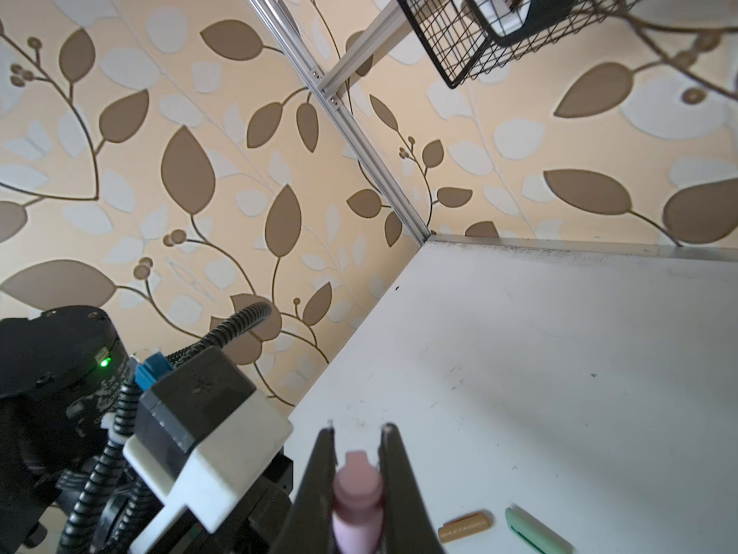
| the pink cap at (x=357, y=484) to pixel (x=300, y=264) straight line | 68.5 cm |
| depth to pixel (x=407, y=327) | 63.8 cm |
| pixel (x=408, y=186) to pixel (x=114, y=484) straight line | 73.0 cm |
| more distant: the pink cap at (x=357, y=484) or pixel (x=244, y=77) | Pixel (x=244, y=77) |
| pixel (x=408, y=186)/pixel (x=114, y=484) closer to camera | Pixel (x=114, y=484) |
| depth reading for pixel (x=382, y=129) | 66.9 cm |
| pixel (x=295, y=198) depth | 70.5 cm |
